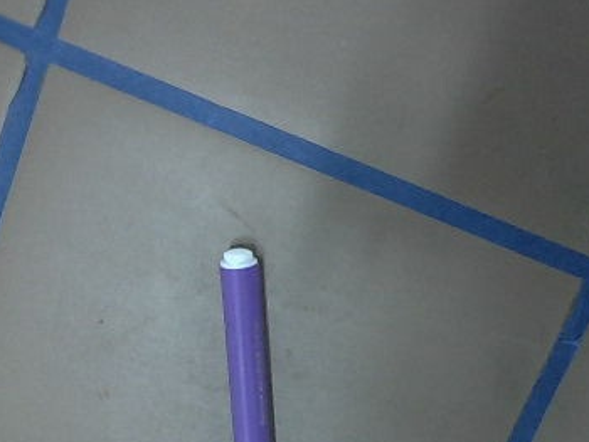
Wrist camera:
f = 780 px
> Camera distance of the spot at pixel 456,237? [centimetres] No need to be exact. Format: JSON
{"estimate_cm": 32}
> Would the spot at pixel 374,350 be more than 69 cm from the camera in this shot? Format: JSON
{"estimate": false}
> Report the point-to-point distance between the spot at pixel 456,237 and the spot at pixel 507,298. [centimetres] No need to be exact. Format: JSON
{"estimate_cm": 3}
> Let me know the depth of the spot at pixel 342,298. [centimetres] No need to be exact. Format: JSON
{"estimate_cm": 32}
> Roughly how far is the spot at pixel 153,121 from the spot at pixel 39,131 in the actual scene? [centimetres] No need to be exact. Format: JSON
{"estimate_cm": 5}
> What distance separates the spot at pixel 507,298 from the camera? [centimetres] No need to be exact. Format: JSON
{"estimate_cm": 32}
> How far into the scene is the spot at pixel 39,131, counting from the camera? [centimetres] No need to be exact. Format: JSON
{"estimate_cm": 32}
